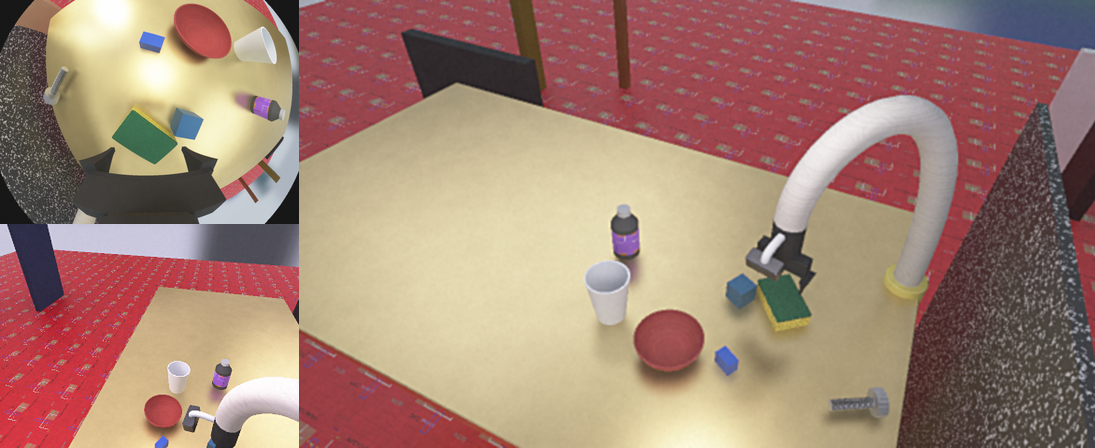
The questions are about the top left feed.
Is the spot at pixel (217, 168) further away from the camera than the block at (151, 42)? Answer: yep
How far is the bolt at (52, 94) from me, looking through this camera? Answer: 15.8 cm.
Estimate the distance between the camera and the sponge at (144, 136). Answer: The camera is 18.3 cm from the sponge at (144, 136).
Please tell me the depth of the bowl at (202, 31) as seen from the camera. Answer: That's 14.9 cm.
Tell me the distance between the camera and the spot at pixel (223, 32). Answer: 12.4 cm or so.
